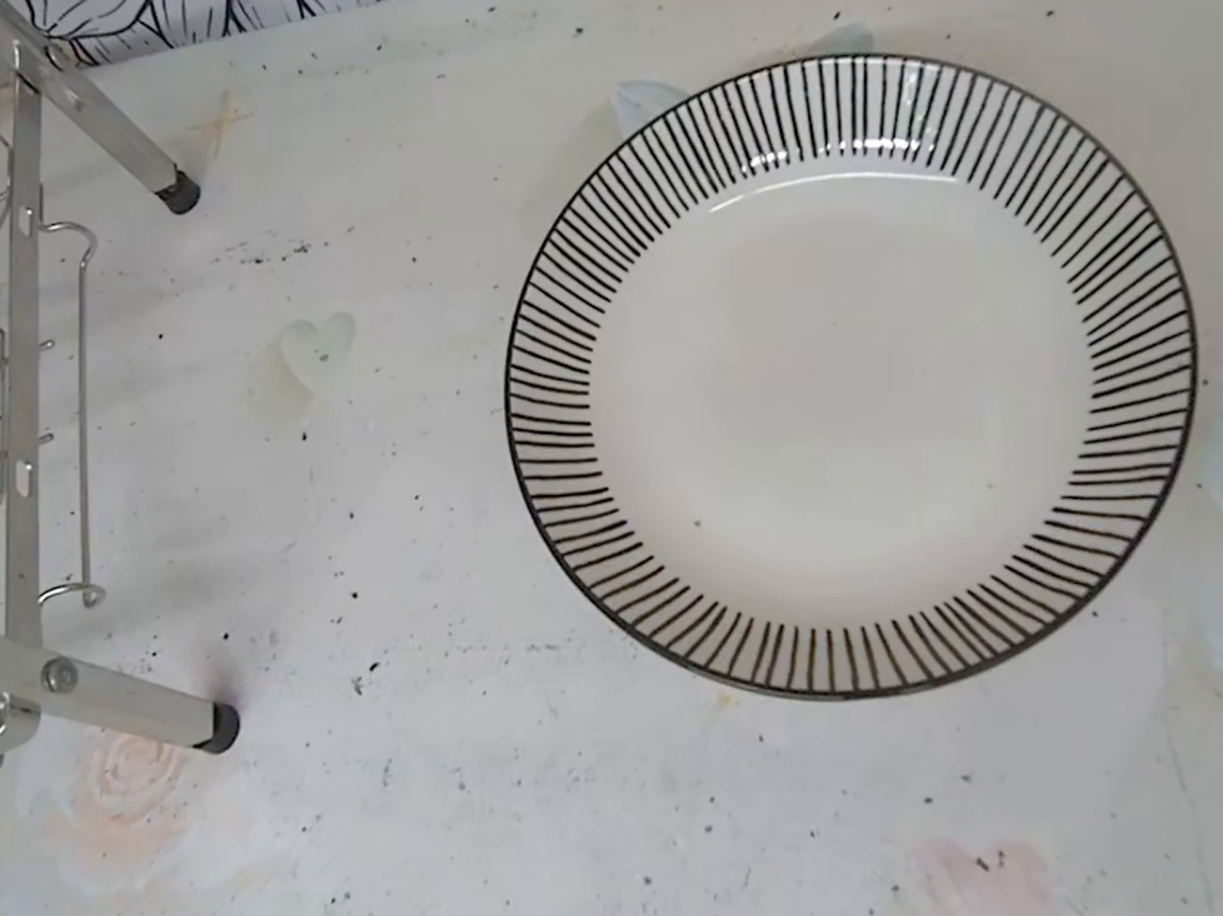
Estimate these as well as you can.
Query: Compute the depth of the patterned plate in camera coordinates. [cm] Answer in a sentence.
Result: In camera coordinates, the patterned plate has a depth of 34.1 cm.
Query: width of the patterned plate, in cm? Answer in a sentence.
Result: The patterned plate measures 20.2 cm across.
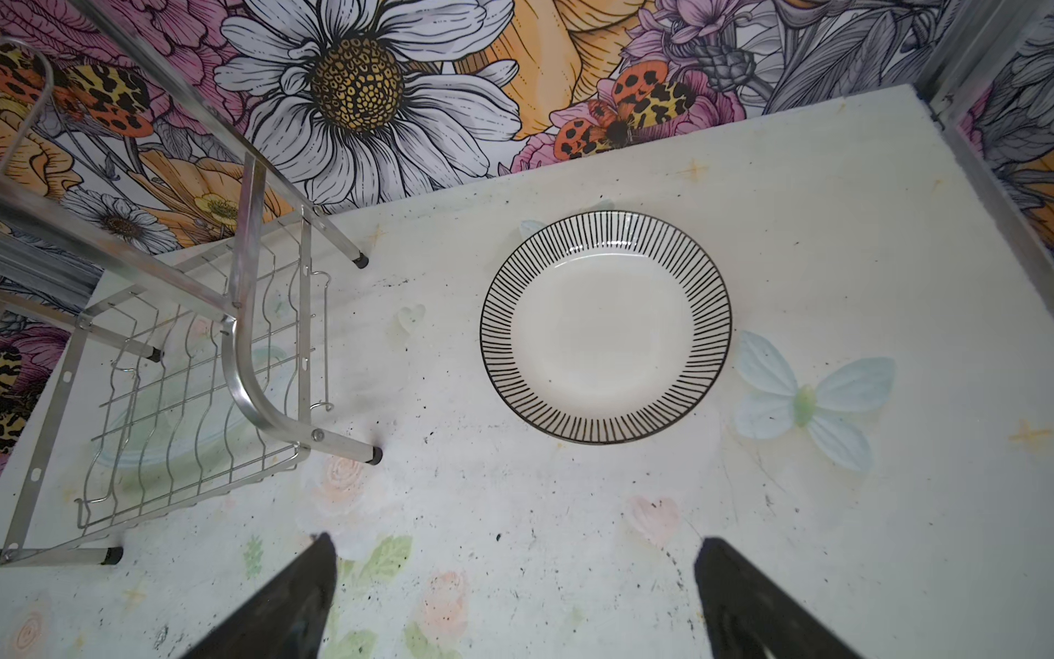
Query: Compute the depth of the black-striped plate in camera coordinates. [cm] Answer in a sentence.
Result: In camera coordinates, the black-striped plate has a depth of 34.4 cm.
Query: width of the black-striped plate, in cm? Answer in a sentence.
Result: The black-striped plate measures 20.3 cm across.
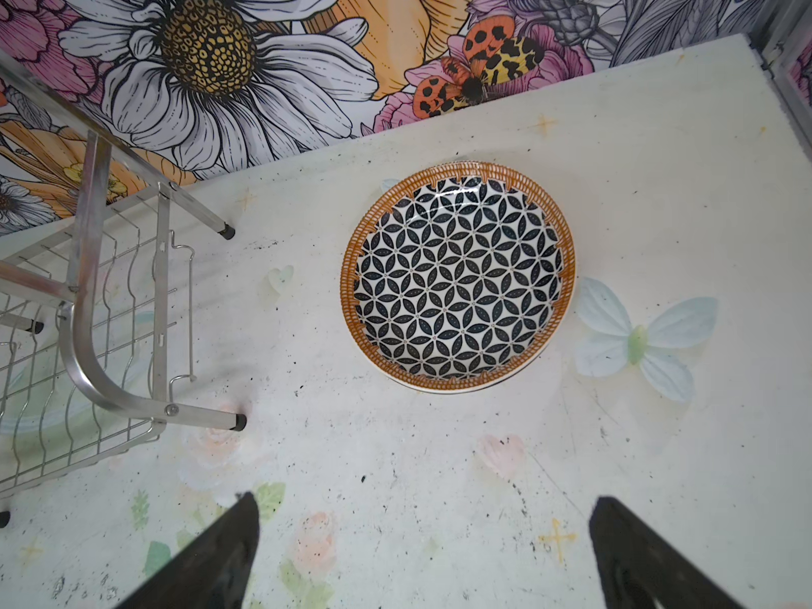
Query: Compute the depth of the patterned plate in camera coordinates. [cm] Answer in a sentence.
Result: In camera coordinates, the patterned plate has a depth of 32.1 cm.
